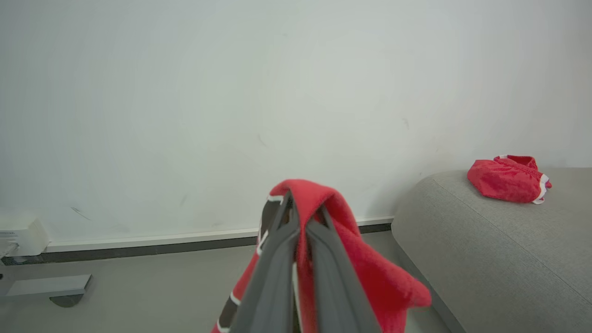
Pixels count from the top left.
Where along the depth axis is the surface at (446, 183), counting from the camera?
22.9 in
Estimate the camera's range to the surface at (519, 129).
31.1 in
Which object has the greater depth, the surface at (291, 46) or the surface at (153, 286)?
the surface at (153, 286)
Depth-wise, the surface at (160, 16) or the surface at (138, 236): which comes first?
the surface at (160, 16)
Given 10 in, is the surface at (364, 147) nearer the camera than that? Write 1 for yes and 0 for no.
0
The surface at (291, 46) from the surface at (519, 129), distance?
34.9 in
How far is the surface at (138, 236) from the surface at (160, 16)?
22.1 in
